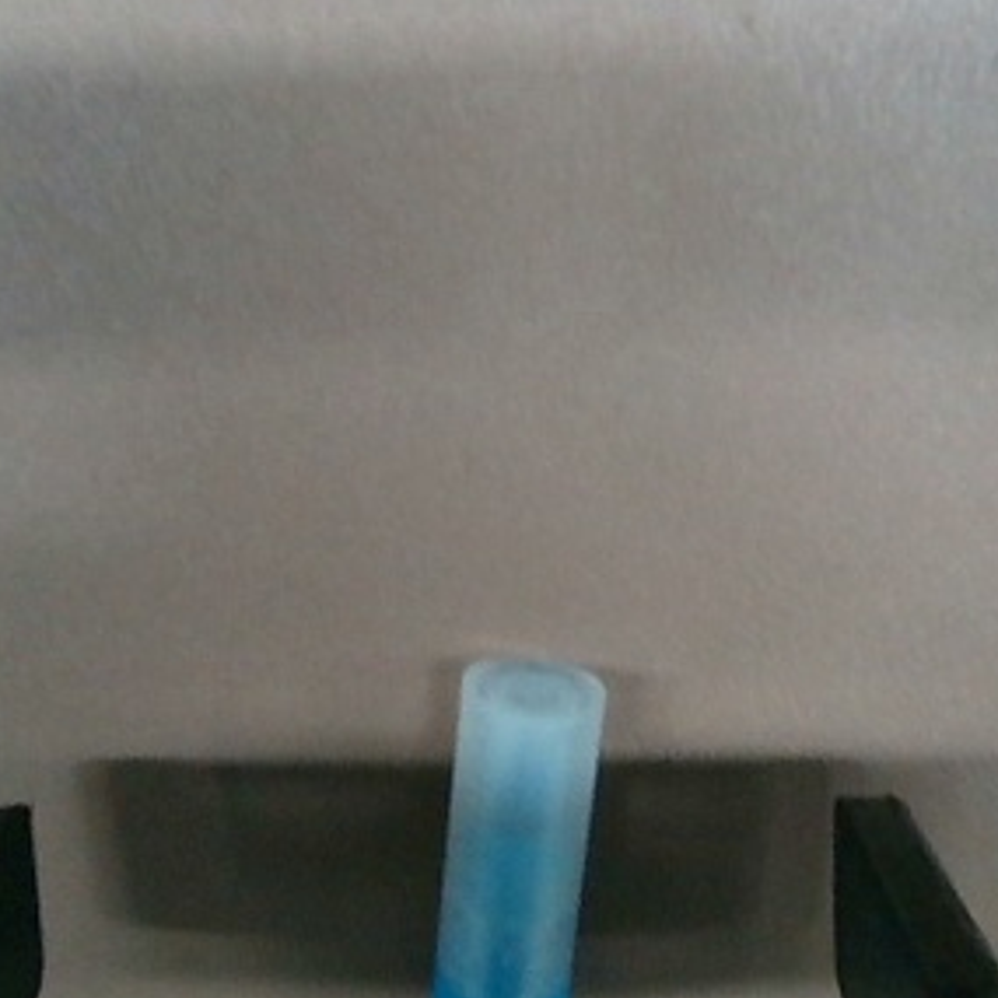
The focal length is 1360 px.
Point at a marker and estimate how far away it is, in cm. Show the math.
Position in the image: (520, 891)
Edges: (441, 909), (577, 923)
Apparent size = √((577 − 441)² + (923 − 909)²) = 137 px
Physical size ≈ 1.5 cm
Distance from the camera = focal length × physical size ÷ apparent size = 1360 × 1.5 ÷ 137 = 14.9 cm
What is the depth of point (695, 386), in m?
0.142
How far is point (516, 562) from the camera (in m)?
0.147
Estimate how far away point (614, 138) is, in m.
0.137
